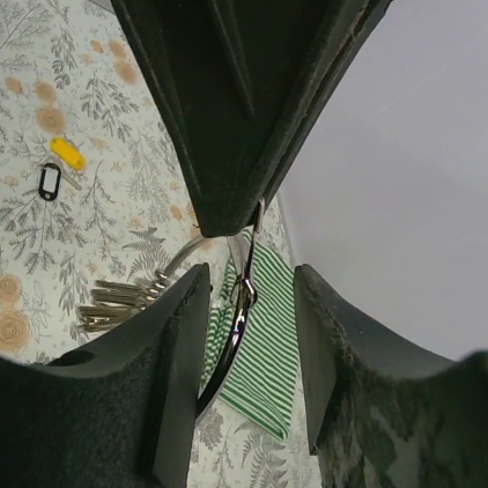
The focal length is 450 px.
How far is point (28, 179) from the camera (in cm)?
50.4
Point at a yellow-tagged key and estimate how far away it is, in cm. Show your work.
Location: (61, 147)
Endpoints: (52, 139), (83, 166)
Size in the image = √((83 − 52)² + (166 − 139)²) = 41 px
Actual size ≈ 4.8 cm
Depth = focal length × actual size ÷ size in the image = 450 × 4.8 ÷ 41 = 52.7 cm
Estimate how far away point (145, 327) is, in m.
0.091
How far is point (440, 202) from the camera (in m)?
0.734
